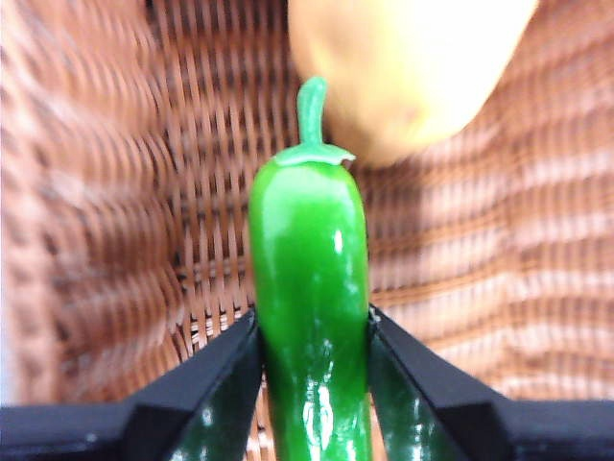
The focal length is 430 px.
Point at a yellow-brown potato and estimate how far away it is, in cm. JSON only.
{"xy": [409, 67], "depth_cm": 11.4}
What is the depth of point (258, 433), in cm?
16.1
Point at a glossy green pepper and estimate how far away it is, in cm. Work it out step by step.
Pixel: (310, 288)
Edges: (254, 276), (367, 267)
Size in the image = sqrt((367 - 254)^2 + (276 - 267)^2) = 113 px
True size ≈ 2.9 cm
Distance = focal length * true size / size in the image = 430 * 2.9 / 113 = 11.0 cm
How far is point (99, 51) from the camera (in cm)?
13.4
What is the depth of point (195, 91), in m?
0.163
